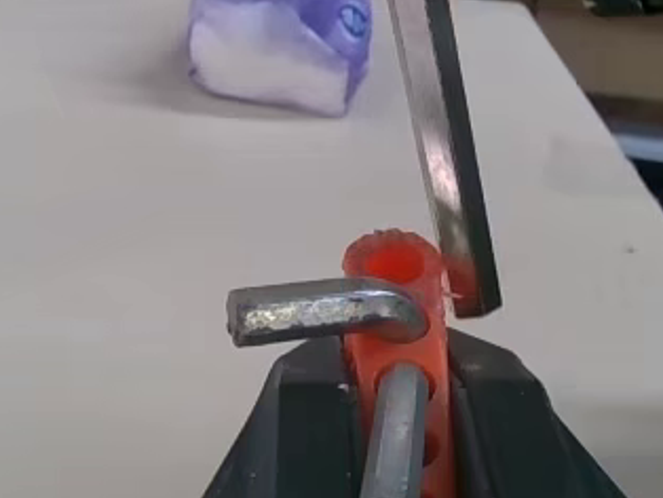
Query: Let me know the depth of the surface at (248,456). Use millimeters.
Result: About 72 mm.
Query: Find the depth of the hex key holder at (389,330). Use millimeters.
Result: About 79 mm.
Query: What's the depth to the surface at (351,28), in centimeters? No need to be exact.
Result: About 48 cm.
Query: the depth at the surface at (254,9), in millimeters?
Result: About 456 mm.
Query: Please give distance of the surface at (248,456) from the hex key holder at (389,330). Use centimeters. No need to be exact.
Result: About 2 cm.
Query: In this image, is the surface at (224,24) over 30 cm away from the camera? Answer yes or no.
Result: Yes.
